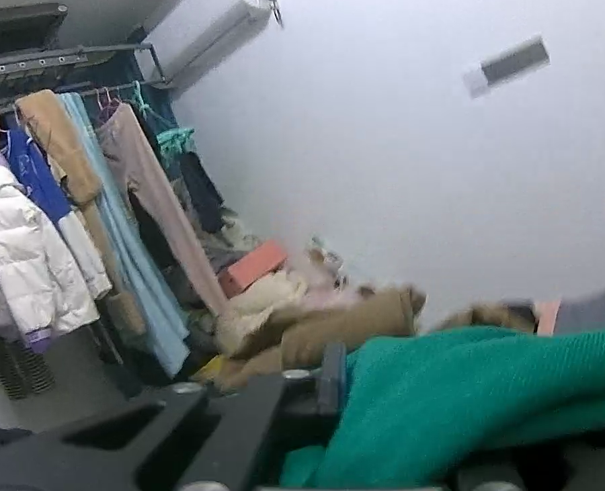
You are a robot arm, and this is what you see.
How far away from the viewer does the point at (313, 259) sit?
7.8 feet
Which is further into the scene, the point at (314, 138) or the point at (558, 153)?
the point at (314, 138)
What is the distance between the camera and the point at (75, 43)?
7.5 feet
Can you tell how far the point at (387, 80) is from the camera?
6.4 feet
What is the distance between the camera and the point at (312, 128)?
7.3 feet
